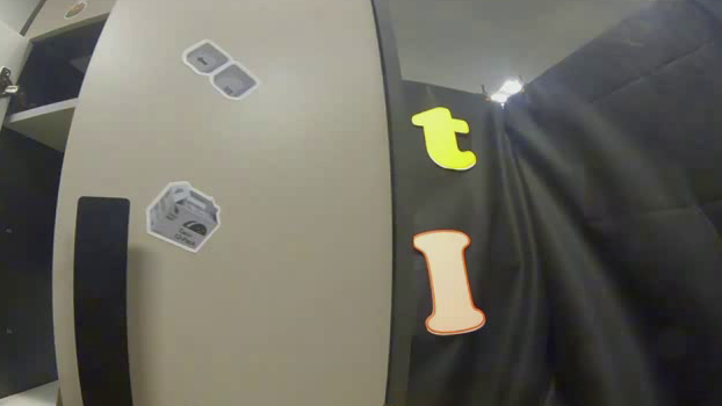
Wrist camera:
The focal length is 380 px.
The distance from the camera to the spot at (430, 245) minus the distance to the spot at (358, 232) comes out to 714 mm.
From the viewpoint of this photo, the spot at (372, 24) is 344 mm away.
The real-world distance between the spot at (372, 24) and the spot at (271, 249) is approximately 274 mm.
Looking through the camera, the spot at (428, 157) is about 1109 mm away.
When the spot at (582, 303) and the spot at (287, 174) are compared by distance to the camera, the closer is the spot at (287, 174).
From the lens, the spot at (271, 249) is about 267 mm away.
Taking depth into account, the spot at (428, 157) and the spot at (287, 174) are 876 mm apart.
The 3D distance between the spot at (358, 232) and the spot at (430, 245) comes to 746 mm.
